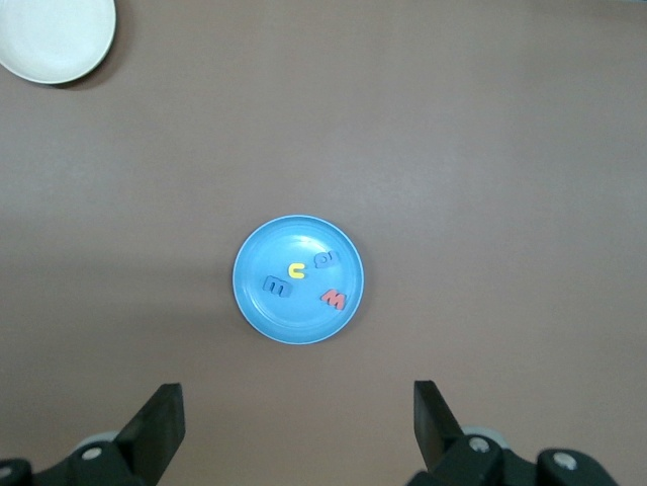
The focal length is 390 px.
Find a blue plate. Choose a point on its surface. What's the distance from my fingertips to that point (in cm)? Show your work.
Where the fingertips would meet: at (299, 387), depth ≈ 16.4 cm
Blue plate: at (297, 267), depth ≈ 60.7 cm
Ahead = object depth - fingertip depth = 60.7 - 16.4 = 44.3 cm
Right of the fingertips ≈ -3.3 cm
Down from the fingertips ≈ -2.4 cm
Total distance = √(ahead² + right² + down²) = √(44.3² + (-3.3)² + (-2.4)²) = 44.5 cm
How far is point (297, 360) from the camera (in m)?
0.624
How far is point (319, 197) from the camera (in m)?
0.609
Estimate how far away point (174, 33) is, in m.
0.593
